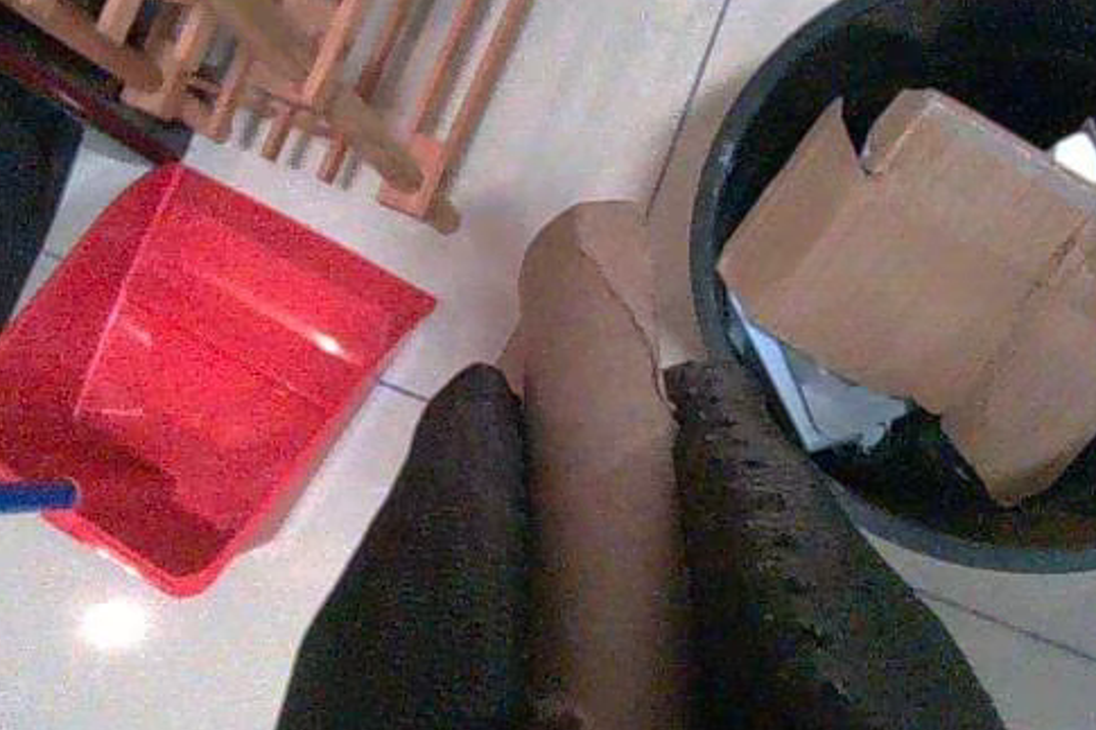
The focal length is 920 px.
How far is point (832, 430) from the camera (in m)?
0.497
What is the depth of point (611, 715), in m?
0.065
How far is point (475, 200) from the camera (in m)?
0.682
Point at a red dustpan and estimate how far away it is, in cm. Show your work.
Position in the image: (193, 376)
Edge pixels: (50, 273), (317, 463)
Size in pixels = sqrt((317 - 50)**2 + (463 - 273)**2) = 328 px
Actual size ~ 24.9 cm
Depth = focal length * actual size / size in pixels = 920 * 24.9 / 328 = 69.8 cm
